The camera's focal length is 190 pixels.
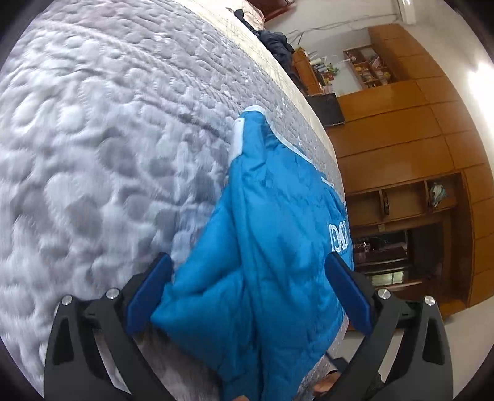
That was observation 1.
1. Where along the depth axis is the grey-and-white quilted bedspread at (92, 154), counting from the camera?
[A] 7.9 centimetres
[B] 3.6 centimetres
A
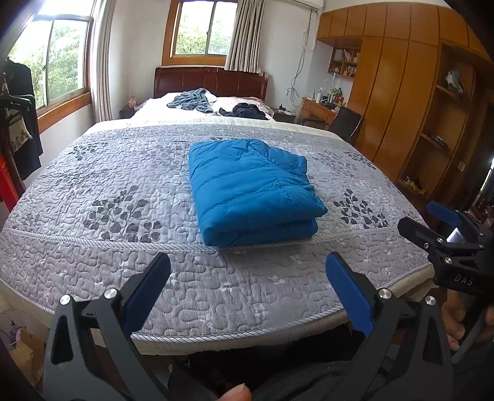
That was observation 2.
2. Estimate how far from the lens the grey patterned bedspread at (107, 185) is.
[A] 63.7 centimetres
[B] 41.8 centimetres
B
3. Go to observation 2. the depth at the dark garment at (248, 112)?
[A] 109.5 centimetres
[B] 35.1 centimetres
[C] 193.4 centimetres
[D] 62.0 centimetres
A
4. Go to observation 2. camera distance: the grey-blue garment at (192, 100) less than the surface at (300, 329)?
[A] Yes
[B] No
B
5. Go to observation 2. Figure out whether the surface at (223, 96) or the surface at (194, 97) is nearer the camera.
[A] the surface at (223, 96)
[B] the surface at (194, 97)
B
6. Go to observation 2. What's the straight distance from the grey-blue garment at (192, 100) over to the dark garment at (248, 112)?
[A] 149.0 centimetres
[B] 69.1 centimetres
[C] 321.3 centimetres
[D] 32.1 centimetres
A
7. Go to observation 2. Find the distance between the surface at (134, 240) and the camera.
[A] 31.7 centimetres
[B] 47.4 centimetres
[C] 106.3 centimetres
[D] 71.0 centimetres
A
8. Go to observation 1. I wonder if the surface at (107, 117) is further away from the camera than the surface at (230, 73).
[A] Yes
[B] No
B
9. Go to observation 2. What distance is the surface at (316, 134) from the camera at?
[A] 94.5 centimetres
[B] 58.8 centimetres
A
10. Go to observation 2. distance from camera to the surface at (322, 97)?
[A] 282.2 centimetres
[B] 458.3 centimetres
A
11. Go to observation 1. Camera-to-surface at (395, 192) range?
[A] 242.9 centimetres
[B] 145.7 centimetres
B
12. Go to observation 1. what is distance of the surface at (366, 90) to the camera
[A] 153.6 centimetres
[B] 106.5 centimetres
A
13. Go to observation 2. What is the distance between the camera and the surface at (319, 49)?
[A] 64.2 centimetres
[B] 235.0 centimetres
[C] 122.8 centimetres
B
